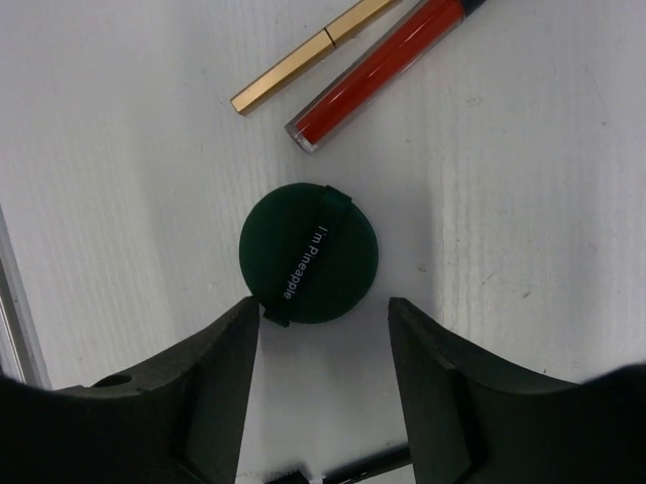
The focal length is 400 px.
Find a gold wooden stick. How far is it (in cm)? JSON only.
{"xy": [309, 55], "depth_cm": 12.8}
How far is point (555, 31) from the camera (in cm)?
12.5
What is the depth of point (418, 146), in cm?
13.5
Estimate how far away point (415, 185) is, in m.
0.14
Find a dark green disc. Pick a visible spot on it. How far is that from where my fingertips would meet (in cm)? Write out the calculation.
Where the fingertips would meet: at (322, 307), depth ≈ 14.9 cm
Dark green disc: at (309, 252), depth ≈ 13.6 cm
Ahead = object depth - fingertip depth = 13.6 - 14.9 = -1.3 cm
Right of the fingertips ≈ -0.4 cm
Down from the fingertips ≈ -2.1 cm
Total distance = sqrt(ahead^2 + right^2 + down^2) = sqrt((-1.3)^2 + (-0.4)^2 + (-2.1)^2) = 2.5 cm
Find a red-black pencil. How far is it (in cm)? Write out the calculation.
Pixel: (389, 66)
Edge pixels: (366, 55), (390, 81)
Apparent size = sqrt((390 - 366)^2 + (81 - 55)^2) = 35 px
True size ≈ 1.1 cm
Depth = focal length * true size / apparent size = 400 * 1.1 / 35 = 12.6 cm
